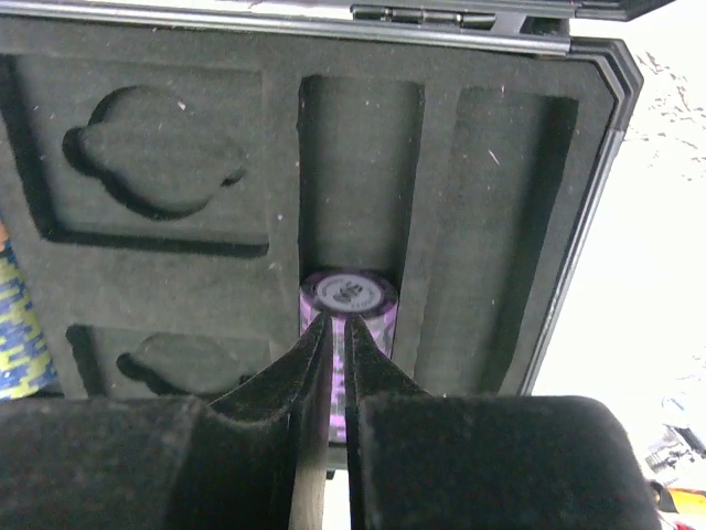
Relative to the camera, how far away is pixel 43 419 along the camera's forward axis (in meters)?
0.033

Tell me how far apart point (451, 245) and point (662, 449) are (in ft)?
0.735

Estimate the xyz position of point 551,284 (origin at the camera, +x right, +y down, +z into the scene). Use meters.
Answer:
(0.078, 0.006, 0.172)

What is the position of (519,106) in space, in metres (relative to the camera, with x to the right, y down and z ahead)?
(0.061, -0.060, 0.160)

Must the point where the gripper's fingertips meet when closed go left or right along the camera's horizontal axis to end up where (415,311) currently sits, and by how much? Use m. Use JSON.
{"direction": "right", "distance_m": 0.030}

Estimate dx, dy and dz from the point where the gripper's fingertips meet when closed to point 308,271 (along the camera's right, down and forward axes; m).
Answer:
(-0.015, -0.018, 0.035)

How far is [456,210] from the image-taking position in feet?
0.588

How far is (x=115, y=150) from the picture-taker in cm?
17.0

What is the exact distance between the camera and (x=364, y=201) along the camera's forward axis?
17.7cm

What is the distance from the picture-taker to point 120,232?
17.7 centimetres

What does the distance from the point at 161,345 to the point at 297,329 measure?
3.16 inches

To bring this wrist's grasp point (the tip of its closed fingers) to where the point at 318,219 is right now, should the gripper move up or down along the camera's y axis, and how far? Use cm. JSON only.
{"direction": "up", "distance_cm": 4.0}

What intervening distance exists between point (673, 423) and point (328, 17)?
0.985 feet

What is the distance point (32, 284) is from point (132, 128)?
7.8 centimetres

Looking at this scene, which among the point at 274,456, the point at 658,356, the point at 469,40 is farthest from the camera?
the point at 658,356

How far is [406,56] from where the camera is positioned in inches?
5.27

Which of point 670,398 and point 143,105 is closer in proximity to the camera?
point 143,105

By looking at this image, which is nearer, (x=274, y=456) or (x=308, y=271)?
(x=274, y=456)

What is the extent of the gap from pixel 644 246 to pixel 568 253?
0.085m

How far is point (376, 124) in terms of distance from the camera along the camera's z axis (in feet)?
0.533

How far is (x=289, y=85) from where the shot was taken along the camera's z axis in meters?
0.138

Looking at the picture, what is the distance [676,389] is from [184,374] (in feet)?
0.932

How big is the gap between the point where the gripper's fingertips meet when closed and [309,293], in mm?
31

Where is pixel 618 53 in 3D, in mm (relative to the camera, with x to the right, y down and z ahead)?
(81, -66, 132)

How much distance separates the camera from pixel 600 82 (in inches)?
5.37

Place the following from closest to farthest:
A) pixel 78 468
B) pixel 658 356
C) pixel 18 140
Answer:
pixel 78 468 < pixel 18 140 < pixel 658 356

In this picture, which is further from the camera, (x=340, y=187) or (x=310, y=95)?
(x=340, y=187)
